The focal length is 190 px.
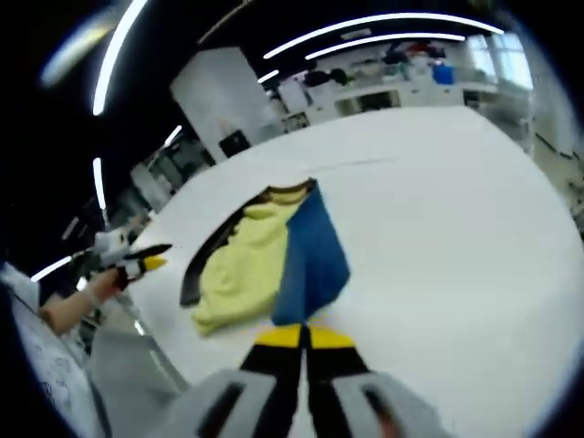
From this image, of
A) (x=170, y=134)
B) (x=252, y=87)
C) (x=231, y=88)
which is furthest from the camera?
(x=170, y=134)

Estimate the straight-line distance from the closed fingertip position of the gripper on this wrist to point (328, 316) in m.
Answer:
0.101

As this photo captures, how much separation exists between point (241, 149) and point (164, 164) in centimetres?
358.9

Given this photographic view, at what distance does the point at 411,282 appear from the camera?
0.196 meters

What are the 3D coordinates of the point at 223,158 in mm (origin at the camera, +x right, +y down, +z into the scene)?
(-1359, -1345, 2974)

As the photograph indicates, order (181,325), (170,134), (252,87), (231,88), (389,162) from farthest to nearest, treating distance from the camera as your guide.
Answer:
1. (170,134)
2. (252,87)
3. (231,88)
4. (389,162)
5. (181,325)

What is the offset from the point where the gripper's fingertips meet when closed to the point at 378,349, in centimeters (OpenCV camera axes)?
(7.0, 6.5, 3.5)

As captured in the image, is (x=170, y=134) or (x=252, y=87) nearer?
(x=252, y=87)

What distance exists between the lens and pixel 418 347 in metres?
0.143

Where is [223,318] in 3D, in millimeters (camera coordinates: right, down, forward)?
(-114, 124, 246)

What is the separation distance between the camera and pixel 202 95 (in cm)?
214.0

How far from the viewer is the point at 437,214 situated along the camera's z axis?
0.238m

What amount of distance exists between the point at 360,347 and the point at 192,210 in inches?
35.81

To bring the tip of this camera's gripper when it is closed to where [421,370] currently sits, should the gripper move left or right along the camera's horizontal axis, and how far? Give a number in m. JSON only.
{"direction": "right", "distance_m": 0.107}

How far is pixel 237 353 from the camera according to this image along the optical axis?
0.223m

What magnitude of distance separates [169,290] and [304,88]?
2640 millimetres

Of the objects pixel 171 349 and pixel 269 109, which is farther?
pixel 269 109

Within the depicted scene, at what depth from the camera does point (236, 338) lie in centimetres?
24.2

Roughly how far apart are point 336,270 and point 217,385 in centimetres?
22.0

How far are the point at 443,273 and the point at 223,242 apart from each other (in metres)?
0.415

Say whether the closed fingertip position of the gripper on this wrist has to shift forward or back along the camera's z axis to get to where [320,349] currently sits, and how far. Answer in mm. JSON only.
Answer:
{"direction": "back", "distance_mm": 50}

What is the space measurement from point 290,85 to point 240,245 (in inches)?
97.99

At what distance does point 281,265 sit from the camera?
29.8 centimetres

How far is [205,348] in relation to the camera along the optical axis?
24.8 centimetres

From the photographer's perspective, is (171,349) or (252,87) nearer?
(171,349)

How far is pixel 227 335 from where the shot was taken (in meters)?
0.252

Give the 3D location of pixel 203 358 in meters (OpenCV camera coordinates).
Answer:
(-0.157, 0.201, 0.234)
